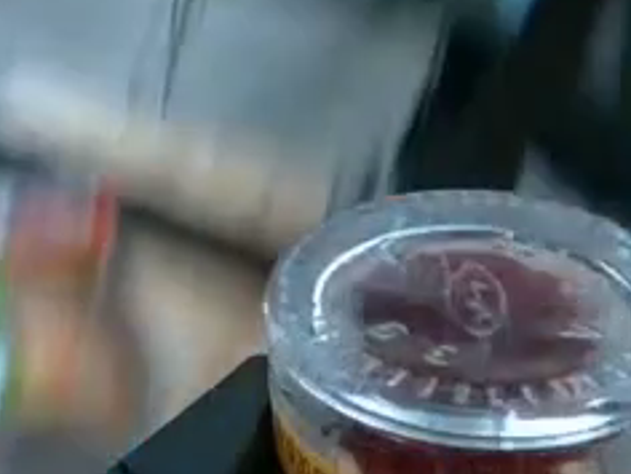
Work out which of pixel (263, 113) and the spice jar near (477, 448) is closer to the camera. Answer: spice jar near (477, 448)
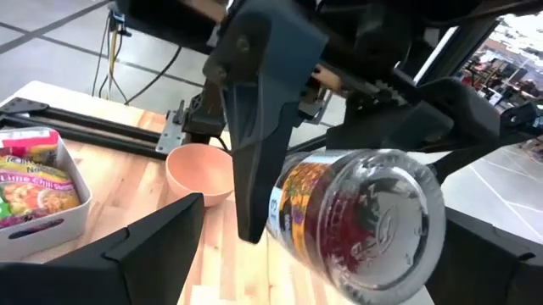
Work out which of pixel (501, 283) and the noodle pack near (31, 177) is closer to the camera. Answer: pixel (501, 283)
